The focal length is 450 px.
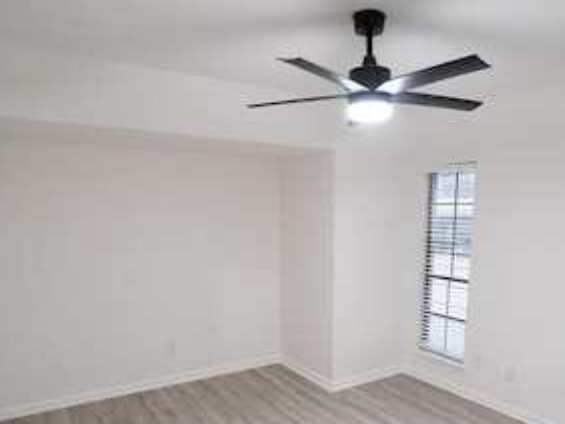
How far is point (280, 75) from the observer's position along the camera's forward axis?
11.0ft

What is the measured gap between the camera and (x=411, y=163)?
4.78 meters

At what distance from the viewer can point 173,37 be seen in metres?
2.77

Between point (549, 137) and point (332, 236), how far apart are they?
2031mm

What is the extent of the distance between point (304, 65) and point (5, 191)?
3.11 metres

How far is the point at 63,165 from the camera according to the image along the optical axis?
4.27m

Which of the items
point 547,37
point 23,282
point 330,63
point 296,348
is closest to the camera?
point 547,37

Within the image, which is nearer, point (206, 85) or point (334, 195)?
point (206, 85)

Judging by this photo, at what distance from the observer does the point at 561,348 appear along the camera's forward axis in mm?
3261

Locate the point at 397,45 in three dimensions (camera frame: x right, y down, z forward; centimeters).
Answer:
(68, -90, 270)

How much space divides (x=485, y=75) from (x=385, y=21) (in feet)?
3.64

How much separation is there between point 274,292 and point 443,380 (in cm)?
215

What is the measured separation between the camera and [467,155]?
13.6 feet

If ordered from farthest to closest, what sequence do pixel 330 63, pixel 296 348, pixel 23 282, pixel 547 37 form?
pixel 296 348 > pixel 23 282 > pixel 330 63 > pixel 547 37

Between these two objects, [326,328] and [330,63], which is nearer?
[330,63]

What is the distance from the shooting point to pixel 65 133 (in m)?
3.68

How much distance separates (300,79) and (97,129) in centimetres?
145

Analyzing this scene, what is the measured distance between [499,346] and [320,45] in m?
2.94

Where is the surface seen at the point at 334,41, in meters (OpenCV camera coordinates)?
(0.33, -0.90, 2.70)

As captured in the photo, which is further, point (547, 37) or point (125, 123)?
point (125, 123)

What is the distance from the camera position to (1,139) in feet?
13.3

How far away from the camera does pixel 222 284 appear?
4.95m

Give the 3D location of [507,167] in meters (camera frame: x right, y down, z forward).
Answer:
(1.99, -0.35, 3.82)
